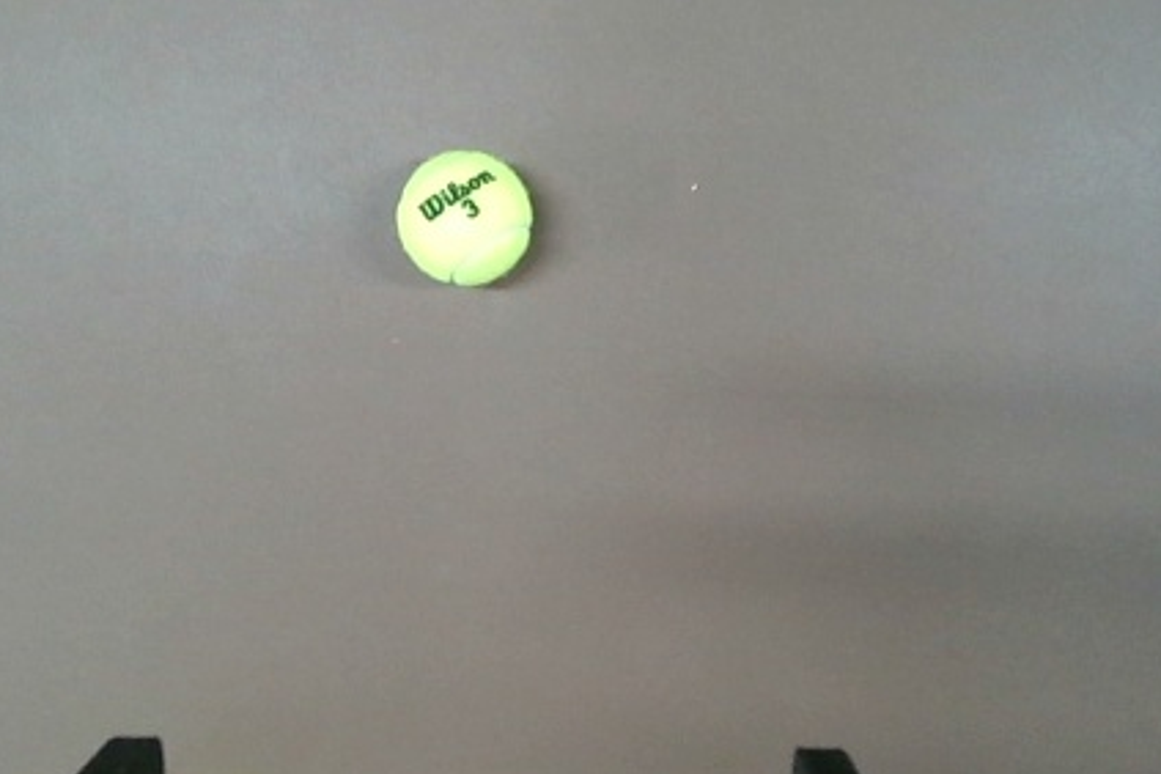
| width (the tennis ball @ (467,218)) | 6.9 cm |
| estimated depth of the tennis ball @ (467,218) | 52.3 cm |
